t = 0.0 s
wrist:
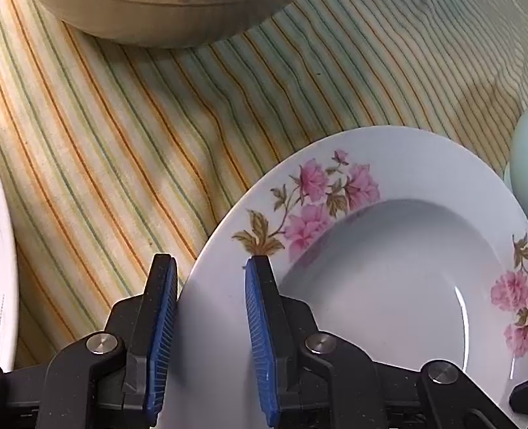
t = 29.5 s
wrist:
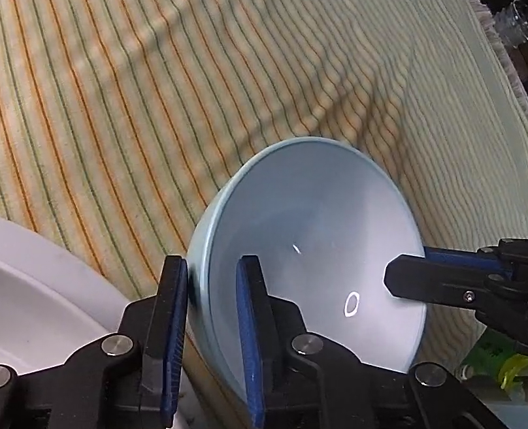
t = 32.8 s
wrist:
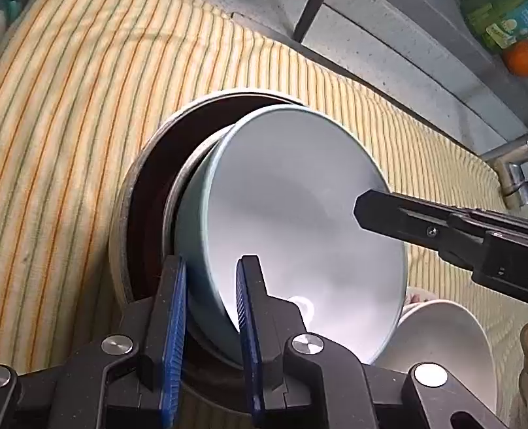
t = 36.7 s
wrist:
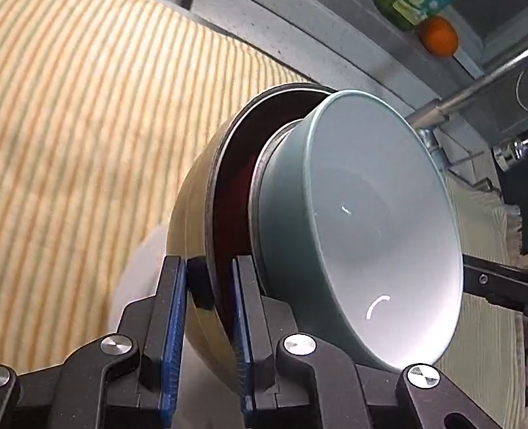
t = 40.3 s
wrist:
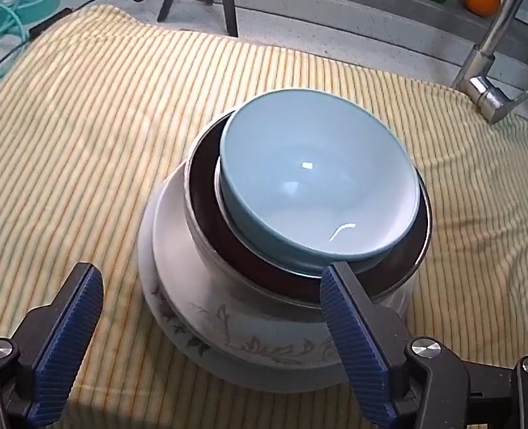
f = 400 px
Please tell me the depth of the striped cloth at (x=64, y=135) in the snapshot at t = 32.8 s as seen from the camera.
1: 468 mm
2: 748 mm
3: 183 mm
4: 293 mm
3

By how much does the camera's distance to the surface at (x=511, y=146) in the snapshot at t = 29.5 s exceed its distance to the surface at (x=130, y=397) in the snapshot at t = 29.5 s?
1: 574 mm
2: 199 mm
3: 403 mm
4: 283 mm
4

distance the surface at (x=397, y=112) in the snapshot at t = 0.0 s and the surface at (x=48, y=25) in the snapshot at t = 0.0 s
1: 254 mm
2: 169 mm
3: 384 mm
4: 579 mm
2

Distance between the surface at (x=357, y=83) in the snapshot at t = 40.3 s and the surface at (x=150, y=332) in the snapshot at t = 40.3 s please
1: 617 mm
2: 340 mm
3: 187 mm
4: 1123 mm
2

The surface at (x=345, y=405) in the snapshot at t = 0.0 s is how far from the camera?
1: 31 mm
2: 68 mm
2

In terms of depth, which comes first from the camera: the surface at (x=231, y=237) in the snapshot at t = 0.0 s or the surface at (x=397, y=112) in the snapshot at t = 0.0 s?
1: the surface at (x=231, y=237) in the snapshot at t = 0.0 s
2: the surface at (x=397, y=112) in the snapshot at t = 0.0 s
1

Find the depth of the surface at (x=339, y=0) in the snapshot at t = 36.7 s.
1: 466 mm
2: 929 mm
1

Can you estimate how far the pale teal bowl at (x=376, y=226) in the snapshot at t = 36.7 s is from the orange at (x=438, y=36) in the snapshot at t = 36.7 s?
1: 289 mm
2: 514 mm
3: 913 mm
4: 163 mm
2

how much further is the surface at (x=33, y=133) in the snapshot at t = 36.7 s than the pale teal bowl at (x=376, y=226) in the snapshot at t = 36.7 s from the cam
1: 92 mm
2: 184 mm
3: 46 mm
3

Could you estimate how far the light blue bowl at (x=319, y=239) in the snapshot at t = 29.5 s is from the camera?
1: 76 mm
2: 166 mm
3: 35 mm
2

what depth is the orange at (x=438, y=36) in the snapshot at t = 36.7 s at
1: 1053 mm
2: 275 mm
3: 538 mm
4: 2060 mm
3

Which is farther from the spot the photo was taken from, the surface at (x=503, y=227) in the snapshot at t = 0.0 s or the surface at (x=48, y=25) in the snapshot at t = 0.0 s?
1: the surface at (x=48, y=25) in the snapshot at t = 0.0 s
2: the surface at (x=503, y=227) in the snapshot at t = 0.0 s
2

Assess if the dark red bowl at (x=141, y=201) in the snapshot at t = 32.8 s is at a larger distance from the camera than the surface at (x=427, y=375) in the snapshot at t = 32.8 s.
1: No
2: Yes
2

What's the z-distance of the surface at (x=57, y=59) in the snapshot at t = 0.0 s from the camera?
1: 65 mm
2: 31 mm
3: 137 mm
3

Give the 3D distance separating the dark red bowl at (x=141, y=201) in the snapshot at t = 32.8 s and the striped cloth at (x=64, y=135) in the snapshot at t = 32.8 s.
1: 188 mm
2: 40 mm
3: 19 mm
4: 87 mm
4

